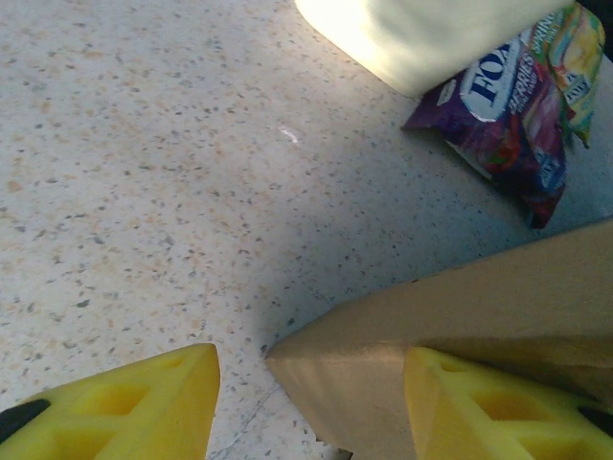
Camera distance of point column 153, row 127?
Measured from the camera, point column 153, row 127 is 6.9 in away.

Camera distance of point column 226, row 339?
Measured from the camera, point column 226, row 339 is 6.7 in away.

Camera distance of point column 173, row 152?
Measured from the camera, point column 173, row 152 is 6.9 in away.

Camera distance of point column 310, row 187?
Measured from the camera, point column 310, row 187 is 8.2 in away.

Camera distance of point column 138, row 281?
Measured from the camera, point column 138, row 281 is 6.2 in away.

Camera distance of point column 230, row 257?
Measured from the camera, point column 230, row 257 is 7.0 in away.

